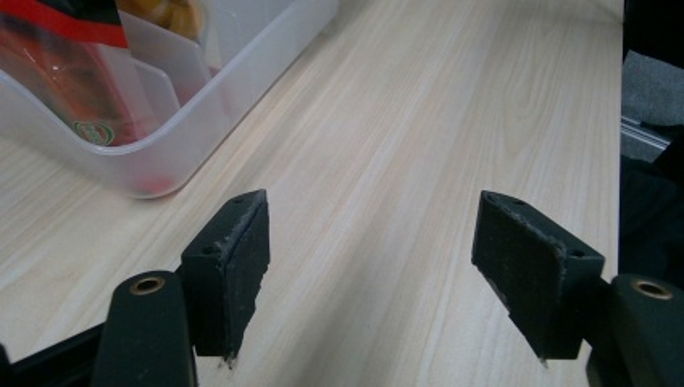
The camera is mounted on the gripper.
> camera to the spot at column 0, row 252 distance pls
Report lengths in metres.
0.160 m
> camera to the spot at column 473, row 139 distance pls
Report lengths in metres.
0.227 m
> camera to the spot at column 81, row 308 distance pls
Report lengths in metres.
0.151 m
